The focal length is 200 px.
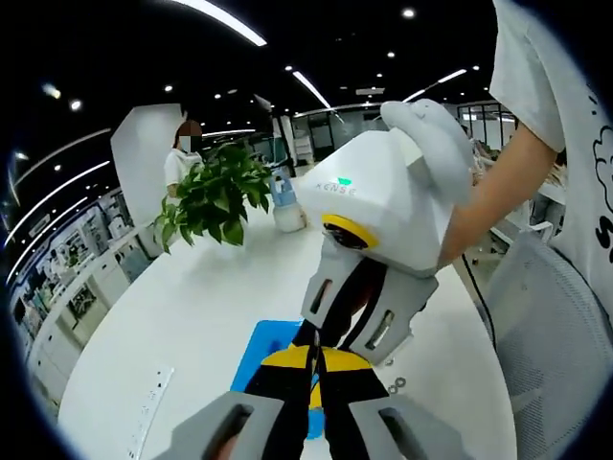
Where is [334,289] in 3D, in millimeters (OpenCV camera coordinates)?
(13, 30, 134)

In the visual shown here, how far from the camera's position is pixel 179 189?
1.446 feet

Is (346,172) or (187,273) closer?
(346,172)

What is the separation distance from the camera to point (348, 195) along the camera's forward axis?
72 millimetres

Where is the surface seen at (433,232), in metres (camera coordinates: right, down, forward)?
(0.049, -0.005, 0.074)

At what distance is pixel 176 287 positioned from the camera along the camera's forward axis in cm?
52.5

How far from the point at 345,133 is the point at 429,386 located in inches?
240.24

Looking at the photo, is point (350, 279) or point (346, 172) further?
point (350, 279)

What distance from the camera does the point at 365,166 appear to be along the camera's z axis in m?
0.074

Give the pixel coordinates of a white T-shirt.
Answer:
(551, 86)

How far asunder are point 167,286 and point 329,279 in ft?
2.195

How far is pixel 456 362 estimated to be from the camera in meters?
0.204

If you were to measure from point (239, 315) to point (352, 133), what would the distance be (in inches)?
236.17

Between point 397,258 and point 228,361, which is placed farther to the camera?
point 228,361

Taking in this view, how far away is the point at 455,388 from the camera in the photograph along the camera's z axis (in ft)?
0.563

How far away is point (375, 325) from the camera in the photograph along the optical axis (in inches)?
4.41

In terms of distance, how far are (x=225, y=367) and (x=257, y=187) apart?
1.444 feet

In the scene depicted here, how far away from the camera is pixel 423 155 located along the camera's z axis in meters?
0.066
